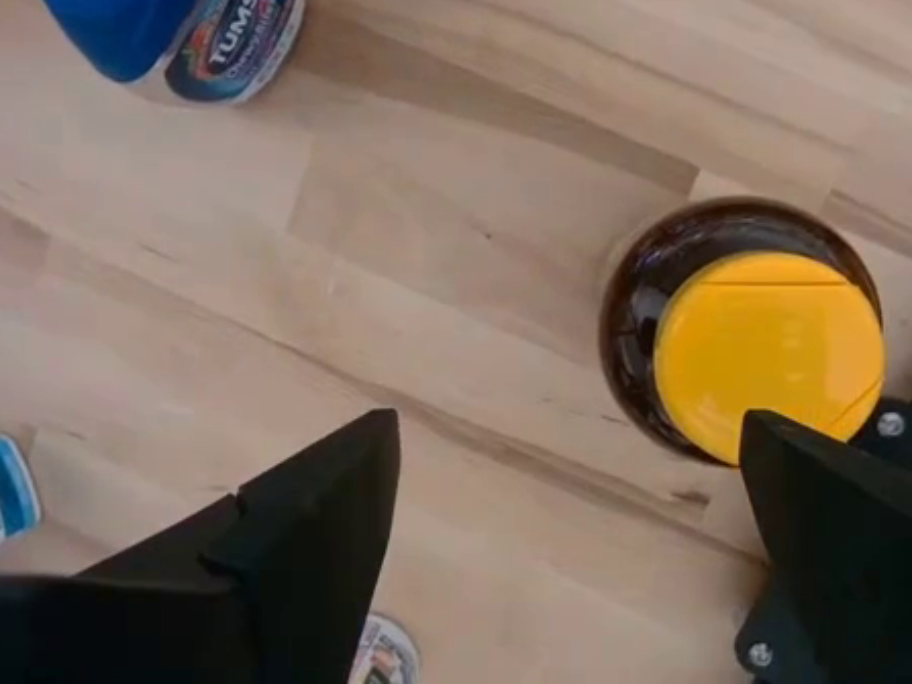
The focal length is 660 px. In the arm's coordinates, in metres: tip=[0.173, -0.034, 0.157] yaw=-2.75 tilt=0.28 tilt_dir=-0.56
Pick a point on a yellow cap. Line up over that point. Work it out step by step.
Yellow cap: pixel (768, 333)
Spot straight below the gripper: (598, 352)
Gap right in the image ≈ 0.037 m
Gap up in the image ≈ 0.011 m
Image right, in the arm's axes = (cos(yaw), sin(yaw)) = (cos(-2.75), sin(-2.75)) = (-0.924, -0.382)
Image up, in the arm's axes = (-sin(yaw), cos(yaw)) = (0.382, -0.924)
Move = gap right · image right + gap up · image up = 0.037 · (-0.924, -0.382) + 0.011 · (0.382, -0.924) = (-0.030, -0.024) m
New position = tip + move = (0.173, -0.034) + (-0.030, -0.024) = (0.143, -0.058) m
Distance to move = √((-0.030)² + (-0.024)²) = 0.038 m
Lined up to begin with (within 0.02 m)? 0.038 ≥ 0.02, so no
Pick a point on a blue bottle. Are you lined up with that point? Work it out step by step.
Blue bottle: pixel (178, 17)
Spot straight below the gripper: (598, 352)
Gap right in the image ≈ -0.133 m
Gap up in the image ≈ 0.099 m
Image right, in the arm's axes = (cos(yaw), sin(yaw)) = (cos(-2.75), sin(-2.75)) = (-0.924, -0.382)
Image up, in the arm's axes = (-sin(yaw), cos(yaw)) = (0.382, -0.924)
Move = gap right · image right + gap up · image up = -0.133 · (-0.924, -0.382) + 0.099 · (0.382, -0.924) = (0.161, -0.041) m
New position = tip + move = (0.173, -0.034) + (0.161, -0.041) = (0.334, -0.075) m
Distance to move = √(0.161² + (-0.041)²) = 0.166 m
Lined up (within 0.02 m)? 0.166 ≥ 0.02, so no
